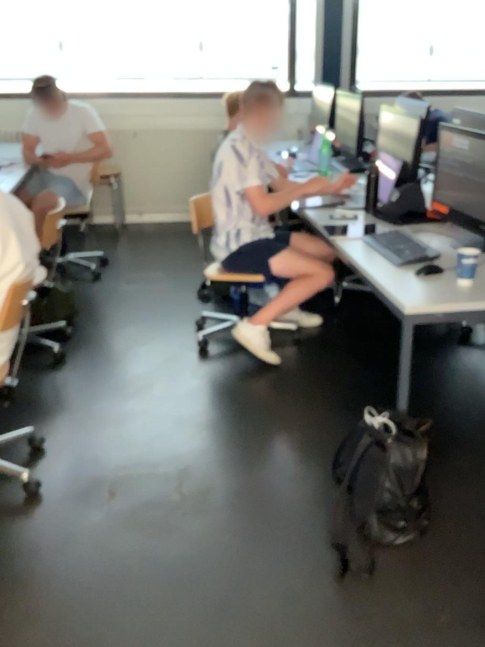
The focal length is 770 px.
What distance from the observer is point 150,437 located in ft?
10.5

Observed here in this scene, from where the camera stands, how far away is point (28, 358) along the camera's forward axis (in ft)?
11.6

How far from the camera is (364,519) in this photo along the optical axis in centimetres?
244

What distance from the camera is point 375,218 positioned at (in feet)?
12.7

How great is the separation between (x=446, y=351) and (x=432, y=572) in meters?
1.89

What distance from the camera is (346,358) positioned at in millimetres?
3969

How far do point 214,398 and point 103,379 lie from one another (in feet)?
1.90

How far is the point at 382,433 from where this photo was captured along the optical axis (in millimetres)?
2444

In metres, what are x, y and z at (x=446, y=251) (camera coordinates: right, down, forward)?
(0.86, -0.30, 3.22)

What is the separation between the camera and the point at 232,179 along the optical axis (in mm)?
3888

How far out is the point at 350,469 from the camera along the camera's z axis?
254cm

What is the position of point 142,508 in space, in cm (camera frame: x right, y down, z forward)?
(-35, 65, 272)

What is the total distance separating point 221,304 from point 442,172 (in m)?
1.40

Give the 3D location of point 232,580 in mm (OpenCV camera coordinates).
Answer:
(-32, 788, 2341)

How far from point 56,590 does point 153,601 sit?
0.30m

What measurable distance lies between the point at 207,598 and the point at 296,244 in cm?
221

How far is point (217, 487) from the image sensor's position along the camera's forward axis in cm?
284
